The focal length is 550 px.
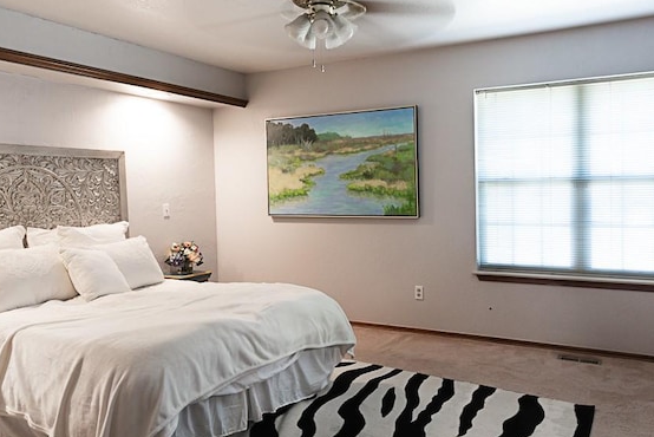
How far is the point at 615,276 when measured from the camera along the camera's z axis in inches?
158

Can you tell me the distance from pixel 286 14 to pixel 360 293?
9.26 feet

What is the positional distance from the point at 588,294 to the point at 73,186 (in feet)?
13.3

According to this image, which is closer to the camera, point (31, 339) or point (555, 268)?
point (31, 339)

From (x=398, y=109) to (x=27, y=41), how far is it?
111 inches

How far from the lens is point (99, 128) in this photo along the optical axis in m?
4.58

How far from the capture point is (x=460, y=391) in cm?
340

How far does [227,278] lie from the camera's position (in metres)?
5.89

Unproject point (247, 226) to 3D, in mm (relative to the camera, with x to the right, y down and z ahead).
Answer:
(-819, 80, 5707)

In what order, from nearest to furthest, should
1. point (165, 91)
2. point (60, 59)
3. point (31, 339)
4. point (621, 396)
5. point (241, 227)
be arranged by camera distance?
point (31, 339)
point (621, 396)
point (60, 59)
point (165, 91)
point (241, 227)

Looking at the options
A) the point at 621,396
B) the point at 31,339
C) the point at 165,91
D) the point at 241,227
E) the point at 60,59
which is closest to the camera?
the point at 31,339

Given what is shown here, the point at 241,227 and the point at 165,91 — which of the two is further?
the point at 241,227

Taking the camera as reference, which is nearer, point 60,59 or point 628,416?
point 628,416

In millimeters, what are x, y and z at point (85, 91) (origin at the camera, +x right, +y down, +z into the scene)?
(-1929, -1015, 4483)

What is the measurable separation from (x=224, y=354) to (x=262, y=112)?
337cm

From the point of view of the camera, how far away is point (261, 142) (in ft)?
18.3

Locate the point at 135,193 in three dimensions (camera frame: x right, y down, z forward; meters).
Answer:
(-1.67, -0.22, 4.88)

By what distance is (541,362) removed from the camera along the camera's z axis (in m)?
3.94

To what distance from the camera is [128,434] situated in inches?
88.4

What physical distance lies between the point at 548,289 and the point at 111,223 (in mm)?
3581

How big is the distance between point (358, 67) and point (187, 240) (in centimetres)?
233

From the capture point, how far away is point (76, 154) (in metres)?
4.37

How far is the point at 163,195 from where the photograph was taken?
5.15 m
